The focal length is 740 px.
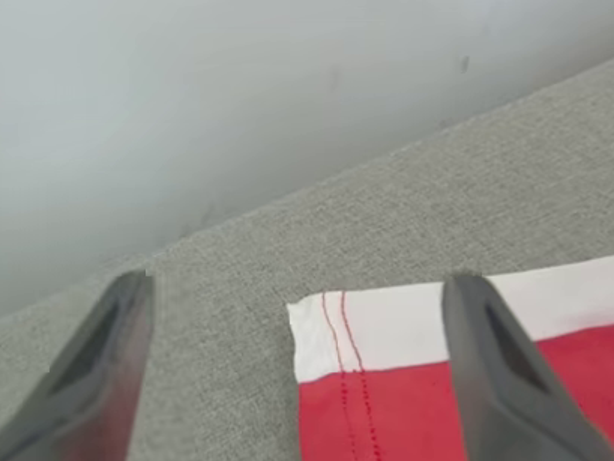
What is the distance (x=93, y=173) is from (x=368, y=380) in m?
0.207

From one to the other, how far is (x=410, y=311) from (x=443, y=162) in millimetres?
72

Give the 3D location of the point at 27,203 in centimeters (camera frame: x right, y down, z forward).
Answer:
(-13.1, -1.3, 33.8)

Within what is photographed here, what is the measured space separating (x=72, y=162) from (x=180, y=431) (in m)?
0.186

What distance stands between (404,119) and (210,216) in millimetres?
126

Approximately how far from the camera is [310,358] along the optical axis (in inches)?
7.68

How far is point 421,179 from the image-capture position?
0.251m

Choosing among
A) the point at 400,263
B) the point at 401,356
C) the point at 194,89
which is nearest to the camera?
the point at 401,356

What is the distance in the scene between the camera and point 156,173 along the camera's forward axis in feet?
1.193

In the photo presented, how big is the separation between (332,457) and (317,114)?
0.808 ft

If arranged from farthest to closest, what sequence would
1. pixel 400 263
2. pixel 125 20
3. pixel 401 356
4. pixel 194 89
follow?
1. pixel 194 89
2. pixel 125 20
3. pixel 400 263
4. pixel 401 356

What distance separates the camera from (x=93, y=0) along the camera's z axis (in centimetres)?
28.8

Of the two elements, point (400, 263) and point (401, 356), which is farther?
point (400, 263)

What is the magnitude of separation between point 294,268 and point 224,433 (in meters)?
0.060

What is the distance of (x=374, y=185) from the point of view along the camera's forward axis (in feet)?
0.827

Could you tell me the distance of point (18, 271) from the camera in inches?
14.25

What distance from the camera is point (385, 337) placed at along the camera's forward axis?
0.651 feet

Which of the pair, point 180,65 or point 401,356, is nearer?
point 401,356

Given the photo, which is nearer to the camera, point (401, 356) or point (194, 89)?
point (401, 356)

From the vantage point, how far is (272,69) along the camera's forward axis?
0.355 meters

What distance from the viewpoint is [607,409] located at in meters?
0.176

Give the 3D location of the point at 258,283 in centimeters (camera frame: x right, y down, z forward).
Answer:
(-1.5, 1.6, 22.2)

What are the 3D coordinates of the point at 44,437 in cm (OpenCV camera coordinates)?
(-2.8, 2.2, 7.6)
